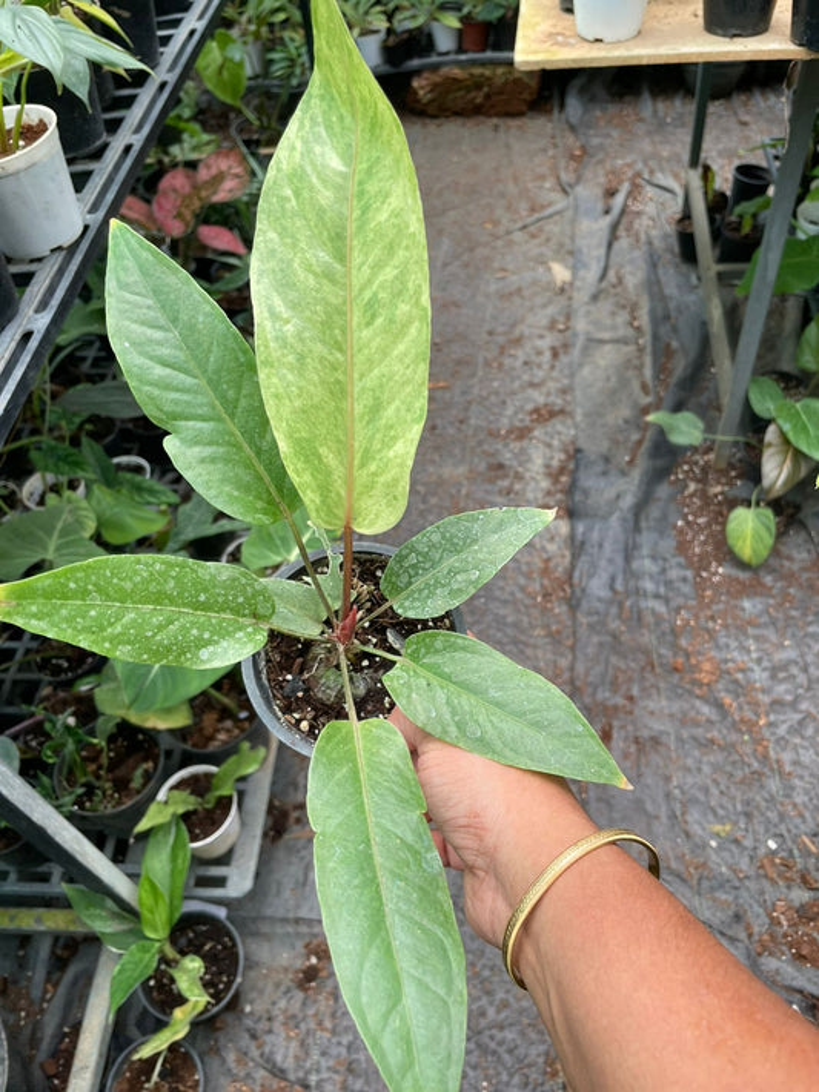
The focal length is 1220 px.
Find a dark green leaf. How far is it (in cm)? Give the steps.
Position in the image: (495, 707)
Opposite edges: (403, 661), (624, 777)
Span in pixels = √((624 − 403)² + (777 − 661)²) = 250 px
True span ≈ 11.3 cm
Distance = focal length × true span ÷ span in pixels = 1220 × 11.3 ÷ 250 = 55.1 cm
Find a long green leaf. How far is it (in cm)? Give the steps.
Position in the image: (192, 381)
Opposite edges: (112, 225), (269, 522)
Span in pixels = √((269 − 112)² + (522 − 225)²) = 336 px
True span ≈ 15.9 cm
Distance = focal length × true span ÷ span in pixels = 1220 × 15.9 ÷ 336 = 57.7 cm
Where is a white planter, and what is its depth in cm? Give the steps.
Position in the image: (223, 831)
Opposite edges: (182, 768), (226, 851)
Span in pixels = √((226 − 182)² + (851 − 768)²) = 94 px
True span ≈ 7.1 cm
Distance = focal length × true span ÷ span in pixels = 1220 × 7.1 ÷ 94 = 92.1 cm
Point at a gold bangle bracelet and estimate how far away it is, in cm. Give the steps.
Position in the image: (557, 873)
Opposite edges: (503, 945), (632, 831)
Span in pixels = √((632 − 503)² + (945 − 831)²) = 172 px
True span ≈ 7.7 cm
Distance = focal length × true span ÷ span in pixels = 1220 × 7.7 ÷ 172 = 54.6 cm
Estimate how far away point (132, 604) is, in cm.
53.2
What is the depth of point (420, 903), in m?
0.520
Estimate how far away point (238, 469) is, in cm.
59.3
